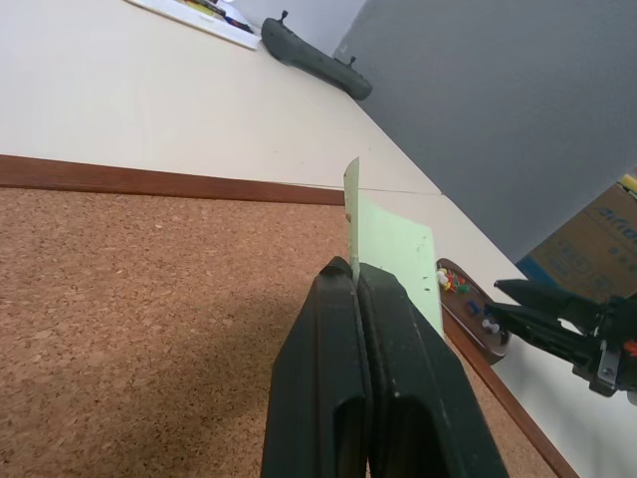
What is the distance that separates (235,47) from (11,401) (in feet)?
1.615

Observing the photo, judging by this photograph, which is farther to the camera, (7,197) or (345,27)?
(345,27)

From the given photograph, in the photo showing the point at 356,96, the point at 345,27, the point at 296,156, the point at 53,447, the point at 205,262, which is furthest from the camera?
the point at 345,27

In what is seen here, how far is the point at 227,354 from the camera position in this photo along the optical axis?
0.516ft

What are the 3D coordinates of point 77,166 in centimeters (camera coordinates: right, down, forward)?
(-11.2, -3.5, 18.0)

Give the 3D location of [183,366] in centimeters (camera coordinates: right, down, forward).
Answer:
(-4.9, 4.6, 14.2)

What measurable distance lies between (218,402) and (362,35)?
806 mm

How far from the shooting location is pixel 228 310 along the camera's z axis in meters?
0.173

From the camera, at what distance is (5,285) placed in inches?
4.98

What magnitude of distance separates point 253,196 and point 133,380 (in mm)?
143

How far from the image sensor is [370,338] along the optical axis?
2.62 inches

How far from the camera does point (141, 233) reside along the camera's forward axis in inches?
6.93

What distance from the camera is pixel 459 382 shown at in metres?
0.061

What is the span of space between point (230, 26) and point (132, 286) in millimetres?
466

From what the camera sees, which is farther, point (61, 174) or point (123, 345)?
point (61, 174)

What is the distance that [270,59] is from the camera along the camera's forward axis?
0.555 m

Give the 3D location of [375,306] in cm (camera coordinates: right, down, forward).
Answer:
(1.0, 1.2, 7.2)

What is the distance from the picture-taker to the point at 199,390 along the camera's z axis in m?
0.140

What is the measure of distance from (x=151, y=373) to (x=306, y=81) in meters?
0.535

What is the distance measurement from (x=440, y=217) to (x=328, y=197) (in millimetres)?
225

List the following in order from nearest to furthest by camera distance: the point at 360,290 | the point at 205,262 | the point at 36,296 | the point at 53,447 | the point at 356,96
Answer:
the point at 360,290
the point at 53,447
the point at 36,296
the point at 205,262
the point at 356,96

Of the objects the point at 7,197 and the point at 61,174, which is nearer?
the point at 7,197

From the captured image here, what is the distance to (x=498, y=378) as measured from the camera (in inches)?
10.47
